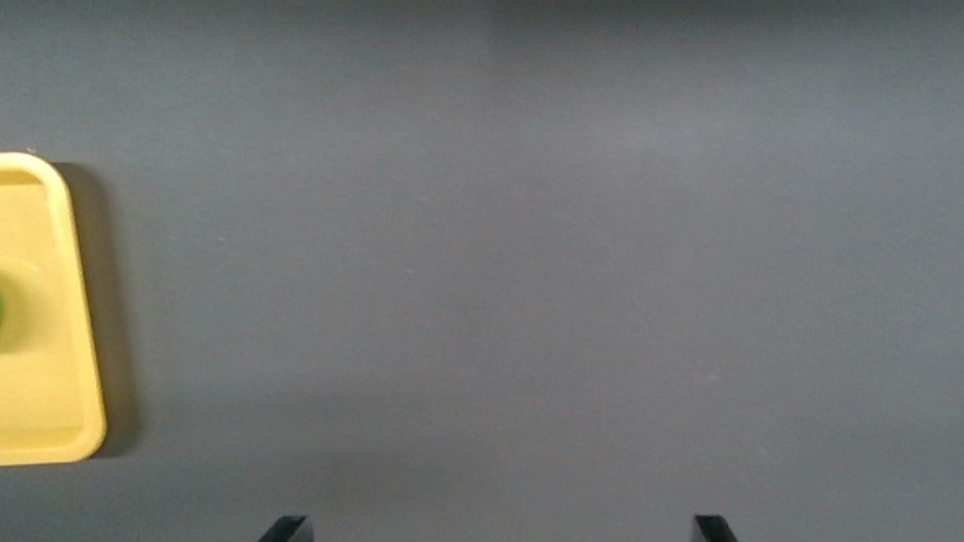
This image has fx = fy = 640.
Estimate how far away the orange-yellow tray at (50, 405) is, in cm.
55.5
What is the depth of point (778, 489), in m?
0.608
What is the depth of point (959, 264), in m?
0.577
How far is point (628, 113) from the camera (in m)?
0.548
